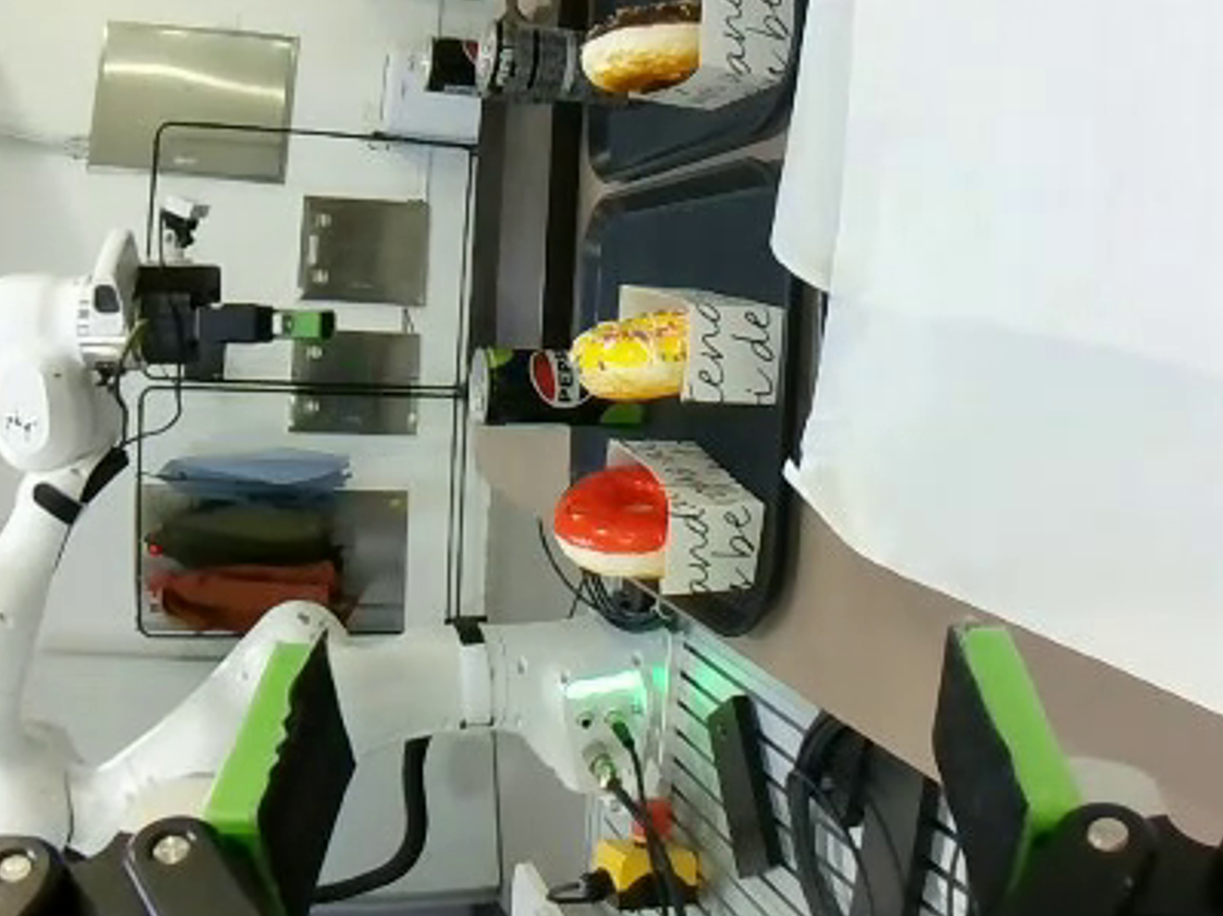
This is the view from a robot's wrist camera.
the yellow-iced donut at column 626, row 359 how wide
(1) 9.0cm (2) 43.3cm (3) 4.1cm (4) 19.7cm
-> 3
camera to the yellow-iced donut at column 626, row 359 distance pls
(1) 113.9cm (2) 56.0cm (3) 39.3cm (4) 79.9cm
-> 2
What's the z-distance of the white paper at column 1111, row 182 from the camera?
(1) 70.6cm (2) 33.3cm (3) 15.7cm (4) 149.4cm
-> 2
